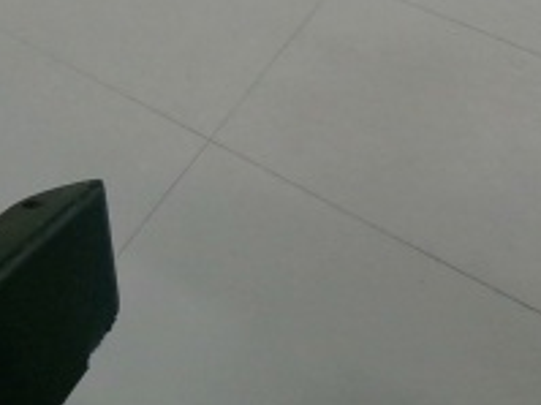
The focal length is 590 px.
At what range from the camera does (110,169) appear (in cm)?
22.0

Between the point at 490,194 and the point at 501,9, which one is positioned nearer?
the point at 490,194

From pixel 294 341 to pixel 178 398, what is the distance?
38 millimetres

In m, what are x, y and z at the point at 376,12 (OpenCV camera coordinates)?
(0.043, -0.077, 0.233)

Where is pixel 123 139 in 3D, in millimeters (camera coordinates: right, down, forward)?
(-53, -23, 225)

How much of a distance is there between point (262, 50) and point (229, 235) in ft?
0.26

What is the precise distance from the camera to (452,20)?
226 millimetres

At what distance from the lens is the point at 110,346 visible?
193 millimetres

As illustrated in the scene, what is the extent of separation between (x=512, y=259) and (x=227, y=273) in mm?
92

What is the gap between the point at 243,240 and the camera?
0.20 m

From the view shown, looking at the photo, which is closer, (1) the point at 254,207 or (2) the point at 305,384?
(2) the point at 305,384

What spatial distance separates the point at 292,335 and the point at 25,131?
0.422ft

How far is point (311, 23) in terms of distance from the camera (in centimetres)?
23.6

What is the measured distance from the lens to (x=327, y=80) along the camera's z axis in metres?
0.22

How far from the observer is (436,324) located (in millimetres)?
178

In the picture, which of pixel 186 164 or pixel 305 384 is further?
pixel 186 164

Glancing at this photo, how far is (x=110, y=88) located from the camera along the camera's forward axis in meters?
0.24
